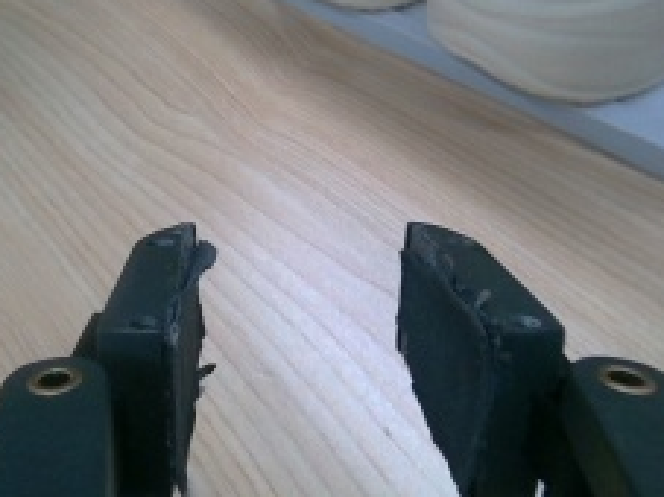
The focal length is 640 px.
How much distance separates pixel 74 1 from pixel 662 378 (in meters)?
0.33

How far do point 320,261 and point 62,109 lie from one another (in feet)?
0.49

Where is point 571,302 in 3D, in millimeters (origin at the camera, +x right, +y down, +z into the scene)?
(68, 16, 194)

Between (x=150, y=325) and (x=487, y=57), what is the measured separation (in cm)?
16.8

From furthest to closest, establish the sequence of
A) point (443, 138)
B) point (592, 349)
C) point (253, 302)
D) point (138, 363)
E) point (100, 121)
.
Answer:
point (100, 121) → point (443, 138) → point (253, 302) → point (592, 349) → point (138, 363)

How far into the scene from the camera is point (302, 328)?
20.0 cm

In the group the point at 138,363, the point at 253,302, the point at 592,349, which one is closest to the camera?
the point at 138,363

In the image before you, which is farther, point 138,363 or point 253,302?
point 253,302

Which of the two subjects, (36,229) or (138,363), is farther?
(36,229)

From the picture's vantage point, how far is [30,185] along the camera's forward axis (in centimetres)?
25.2

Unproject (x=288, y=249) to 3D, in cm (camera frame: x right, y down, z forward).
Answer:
(-1.6, 0.0, 21.7)

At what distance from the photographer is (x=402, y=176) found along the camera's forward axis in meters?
0.23

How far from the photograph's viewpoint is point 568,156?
0.22 m

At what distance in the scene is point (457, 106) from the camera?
0.24 meters

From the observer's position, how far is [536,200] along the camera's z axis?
214mm

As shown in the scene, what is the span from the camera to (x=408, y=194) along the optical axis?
0.731ft

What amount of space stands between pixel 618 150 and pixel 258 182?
0.12 metres

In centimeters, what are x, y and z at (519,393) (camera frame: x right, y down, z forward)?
(2.2, 1.7, 7.9)

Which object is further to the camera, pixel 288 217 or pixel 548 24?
pixel 288 217

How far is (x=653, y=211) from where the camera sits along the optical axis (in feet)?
0.68

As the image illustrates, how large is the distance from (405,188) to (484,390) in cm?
15.0

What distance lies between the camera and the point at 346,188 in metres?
0.23

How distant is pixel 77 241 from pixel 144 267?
0.525 ft
